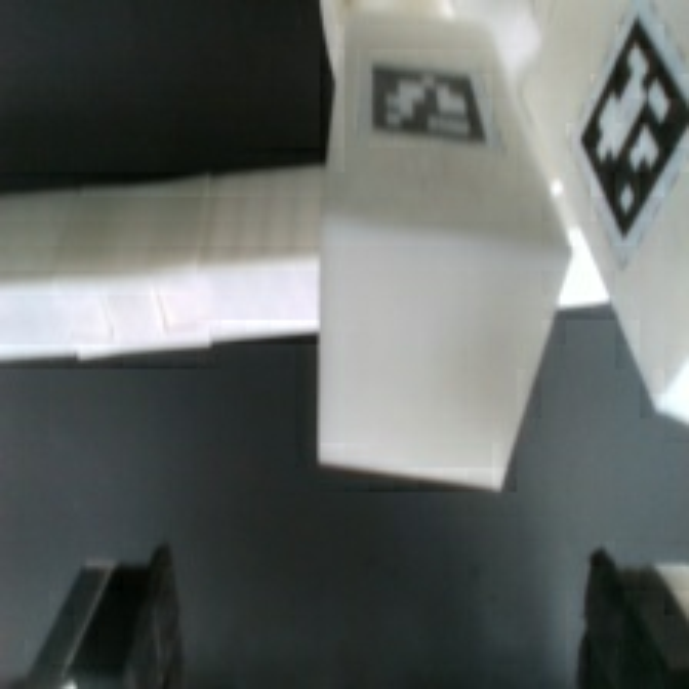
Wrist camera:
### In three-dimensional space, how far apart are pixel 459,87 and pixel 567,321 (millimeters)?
154 mm

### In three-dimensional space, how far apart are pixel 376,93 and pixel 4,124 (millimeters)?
159 mm

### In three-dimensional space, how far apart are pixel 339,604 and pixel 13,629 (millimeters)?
230 mm

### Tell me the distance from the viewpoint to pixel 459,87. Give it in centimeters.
9.6 cm

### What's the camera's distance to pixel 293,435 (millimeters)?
256 mm

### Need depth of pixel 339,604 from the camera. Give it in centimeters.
33.4 cm

